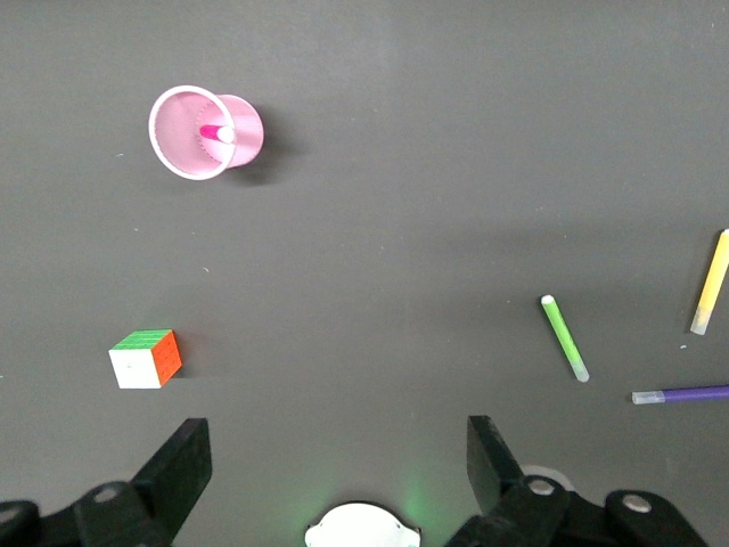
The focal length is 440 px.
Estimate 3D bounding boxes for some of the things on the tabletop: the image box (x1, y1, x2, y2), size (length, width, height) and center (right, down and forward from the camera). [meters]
1. pink pen cup: [149, 85, 264, 180]; [0.090, 0.088, 0.103]; [-0.165, -0.151, 0.479] m
2. rubik's cube: [109, 329, 182, 389]; [0.071, 0.062, 0.058]; [-0.297, 0.113, 0.611] m

